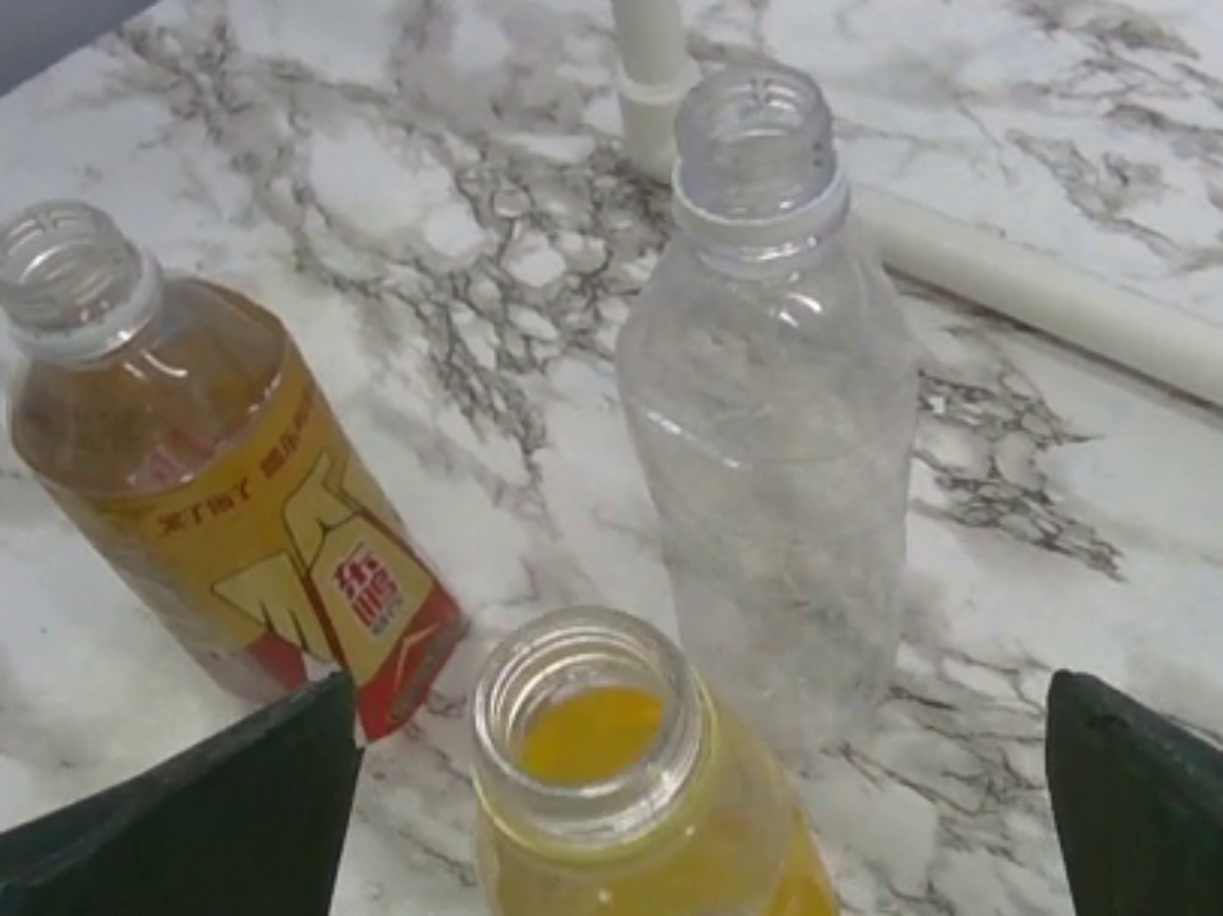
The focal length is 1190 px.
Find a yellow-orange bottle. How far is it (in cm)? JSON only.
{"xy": [176, 426], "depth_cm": 25.0}
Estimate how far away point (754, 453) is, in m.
0.24
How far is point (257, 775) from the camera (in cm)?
12.1
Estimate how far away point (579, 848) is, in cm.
13.7
